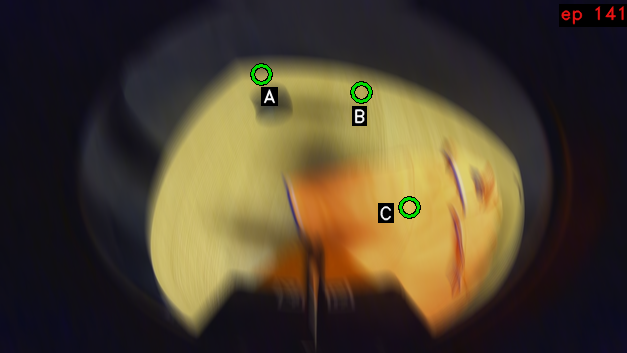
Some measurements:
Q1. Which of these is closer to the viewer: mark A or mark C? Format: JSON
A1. {"value": "mark C"}

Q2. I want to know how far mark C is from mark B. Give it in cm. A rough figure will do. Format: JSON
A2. {"value_cm": 23}

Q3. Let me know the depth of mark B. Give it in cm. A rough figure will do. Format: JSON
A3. {"value_cm": 23}

